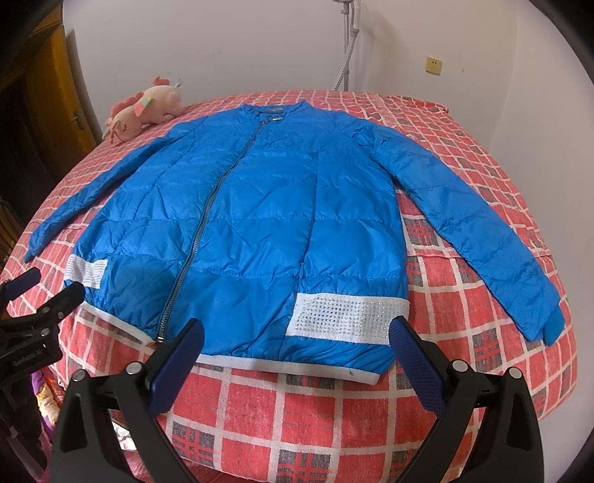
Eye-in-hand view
Tell me how far into the scene the spot at pixel (251, 196) sits, measured from the camera.
(A) 10 in (B) 5 in
Answer: A
From where the camera is, is the spot at pixel (451, 219) the more distant one compared to the spot at pixel (422, 366)?
(A) No (B) Yes
Answer: B
How do the spot at pixel (270, 432) and the spot at pixel (409, 126) compare, which is closer to the camera?
(A) the spot at pixel (409, 126) (B) the spot at pixel (270, 432)
Answer: B
Determine the distance from the spot at pixel (270, 432) to the spot at pixel (409, 126).
(A) 40 in (B) 25 in
Answer: B
How far does the spot at pixel (297, 275) lie from the point of view of this shot?
(A) 4 in (B) 2 in (C) 8 in
Answer: C
Distance between the spot at pixel (451, 219) and the spot at pixel (297, 275) please
(A) 4 in (B) 8 in
Answer: B
Tell me how far into the scene the spot at pixel (364, 107) sits, measured from the camera.
(A) 22 in (B) 14 in (C) 35 in
Answer: A
